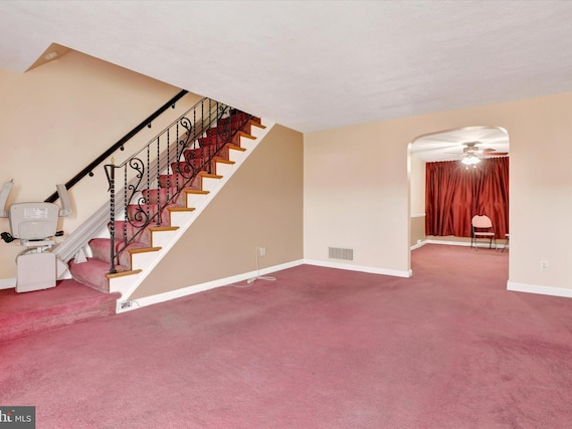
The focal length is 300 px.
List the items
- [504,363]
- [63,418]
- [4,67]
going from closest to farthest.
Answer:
[63,418], [504,363], [4,67]

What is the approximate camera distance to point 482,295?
11.9ft

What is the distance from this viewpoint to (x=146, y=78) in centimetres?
435

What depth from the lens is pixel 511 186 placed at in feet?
12.5

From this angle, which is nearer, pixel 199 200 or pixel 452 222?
pixel 199 200

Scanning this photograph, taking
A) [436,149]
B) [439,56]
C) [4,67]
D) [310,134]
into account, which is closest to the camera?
[439,56]

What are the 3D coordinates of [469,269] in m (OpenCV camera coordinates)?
(3.21, 0.96, 5.18)

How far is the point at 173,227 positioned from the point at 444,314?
10.1 ft

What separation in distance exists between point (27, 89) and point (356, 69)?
11.7 ft

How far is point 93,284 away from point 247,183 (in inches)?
90.3

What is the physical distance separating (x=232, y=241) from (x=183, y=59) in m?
2.35

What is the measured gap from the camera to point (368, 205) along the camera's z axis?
4896mm

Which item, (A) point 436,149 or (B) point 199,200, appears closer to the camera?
(B) point 199,200

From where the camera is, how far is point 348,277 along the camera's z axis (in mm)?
4527

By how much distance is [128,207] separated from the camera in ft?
12.8

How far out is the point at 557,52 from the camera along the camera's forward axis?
2588 mm

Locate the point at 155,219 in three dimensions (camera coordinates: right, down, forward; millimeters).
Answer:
(-1648, 63, 3768)

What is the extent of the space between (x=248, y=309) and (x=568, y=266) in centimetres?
376

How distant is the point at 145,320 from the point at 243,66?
260 centimetres

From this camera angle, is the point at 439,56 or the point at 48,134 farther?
the point at 48,134

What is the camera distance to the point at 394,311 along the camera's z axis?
3.07m

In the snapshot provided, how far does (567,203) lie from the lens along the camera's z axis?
3.48 metres

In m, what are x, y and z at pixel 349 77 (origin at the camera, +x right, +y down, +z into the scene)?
(0.66, -1.43, 3.11)
